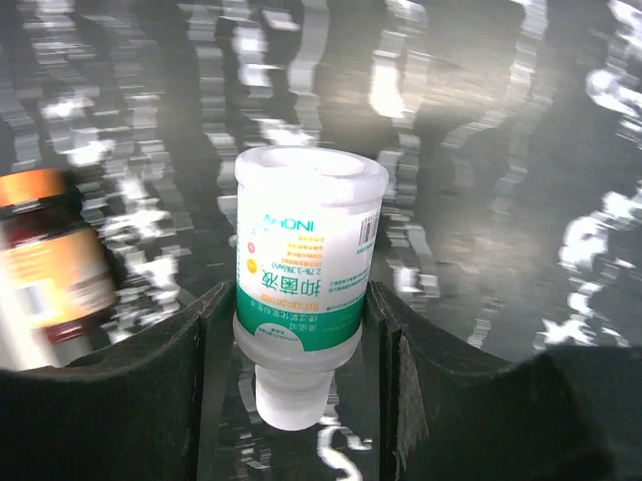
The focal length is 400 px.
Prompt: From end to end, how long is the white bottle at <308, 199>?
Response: It's 102 mm long.

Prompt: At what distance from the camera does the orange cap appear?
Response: The orange cap sits about 216 mm away.

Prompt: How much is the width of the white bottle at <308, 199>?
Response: My estimate is 40 mm.

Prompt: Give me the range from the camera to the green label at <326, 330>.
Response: Somewhere near 121 mm.

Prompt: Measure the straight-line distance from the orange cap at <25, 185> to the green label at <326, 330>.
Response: Roughly 200 mm.

